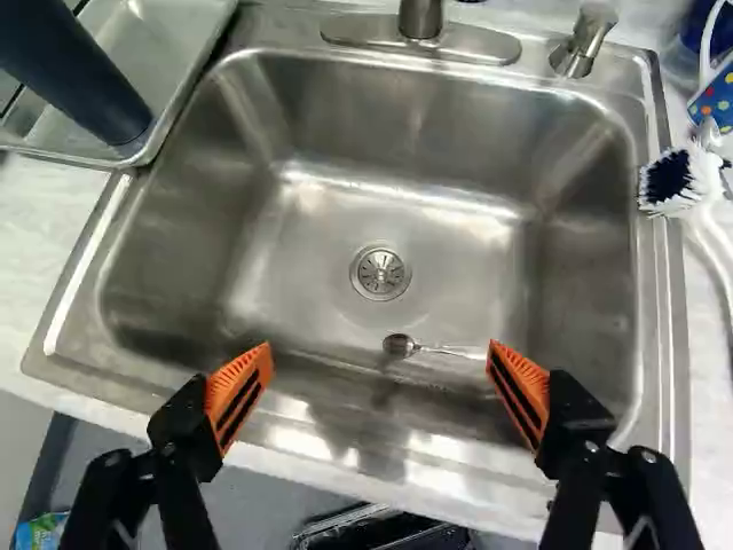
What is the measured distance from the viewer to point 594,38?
287 millimetres

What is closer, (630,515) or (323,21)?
(630,515)

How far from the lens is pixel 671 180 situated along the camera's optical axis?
24.6 cm

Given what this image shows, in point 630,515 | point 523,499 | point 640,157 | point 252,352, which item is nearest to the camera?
point 630,515

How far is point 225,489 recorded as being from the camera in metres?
1.006

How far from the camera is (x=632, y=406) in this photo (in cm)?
23.1

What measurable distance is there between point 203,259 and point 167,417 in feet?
1.160

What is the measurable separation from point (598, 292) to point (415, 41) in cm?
36.7

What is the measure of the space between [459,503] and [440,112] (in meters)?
0.451

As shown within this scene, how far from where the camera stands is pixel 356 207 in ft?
1.688

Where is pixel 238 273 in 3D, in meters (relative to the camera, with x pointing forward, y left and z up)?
(0.469, 0.236, 0.022)

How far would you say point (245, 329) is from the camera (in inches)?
17.81

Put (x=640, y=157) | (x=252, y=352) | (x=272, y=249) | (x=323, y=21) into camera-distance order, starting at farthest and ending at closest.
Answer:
(x=272, y=249), (x=323, y=21), (x=640, y=157), (x=252, y=352)

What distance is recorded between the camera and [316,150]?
49.5 centimetres

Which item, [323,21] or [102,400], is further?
[323,21]

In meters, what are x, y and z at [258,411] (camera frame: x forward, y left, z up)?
(0.245, 0.106, -0.113)

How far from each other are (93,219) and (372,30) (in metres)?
0.404

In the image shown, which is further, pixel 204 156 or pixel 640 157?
pixel 204 156

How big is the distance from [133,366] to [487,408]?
16.20 inches

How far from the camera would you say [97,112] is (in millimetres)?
279

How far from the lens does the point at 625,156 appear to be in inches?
12.14

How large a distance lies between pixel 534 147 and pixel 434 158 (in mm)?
146

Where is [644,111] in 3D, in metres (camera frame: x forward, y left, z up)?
(0.313, -0.319, 0.208)
